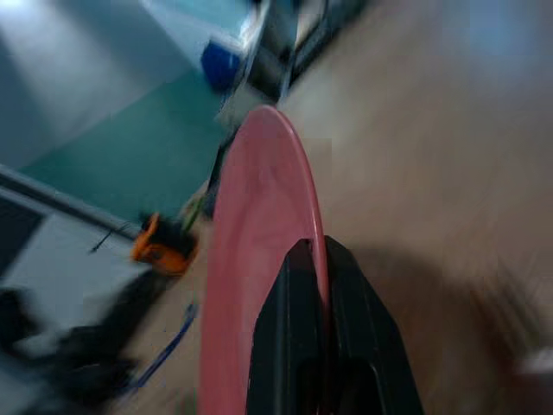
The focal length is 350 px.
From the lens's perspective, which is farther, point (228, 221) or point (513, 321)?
point (228, 221)

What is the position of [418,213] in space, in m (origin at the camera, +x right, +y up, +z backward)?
(0.079, -0.006, -0.193)

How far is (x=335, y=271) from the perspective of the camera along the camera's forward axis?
80mm

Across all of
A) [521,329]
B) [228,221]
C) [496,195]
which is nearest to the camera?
[521,329]

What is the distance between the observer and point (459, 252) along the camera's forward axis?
16.0cm

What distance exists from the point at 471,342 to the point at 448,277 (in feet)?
0.101

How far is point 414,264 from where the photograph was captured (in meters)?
0.177

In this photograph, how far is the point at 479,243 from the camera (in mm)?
154

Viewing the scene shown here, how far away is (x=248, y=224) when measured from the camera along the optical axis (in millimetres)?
210

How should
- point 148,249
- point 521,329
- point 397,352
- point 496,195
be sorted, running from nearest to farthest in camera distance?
1. point 397,352
2. point 521,329
3. point 496,195
4. point 148,249

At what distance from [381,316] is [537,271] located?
0.314 feet

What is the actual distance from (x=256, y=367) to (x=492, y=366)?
10.5 centimetres

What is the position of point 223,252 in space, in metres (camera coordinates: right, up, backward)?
(-0.036, -0.034, -0.236)

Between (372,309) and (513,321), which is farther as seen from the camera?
(513,321)

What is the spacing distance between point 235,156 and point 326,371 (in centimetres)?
15.1

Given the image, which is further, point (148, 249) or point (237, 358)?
point (148, 249)

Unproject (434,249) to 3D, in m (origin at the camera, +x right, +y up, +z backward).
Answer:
(0.078, -0.023, -0.172)

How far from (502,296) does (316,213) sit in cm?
9.6

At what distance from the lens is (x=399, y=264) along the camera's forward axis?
185mm

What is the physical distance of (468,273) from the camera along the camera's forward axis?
0.494 feet

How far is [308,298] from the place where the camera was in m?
0.073

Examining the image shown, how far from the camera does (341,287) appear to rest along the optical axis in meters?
0.075
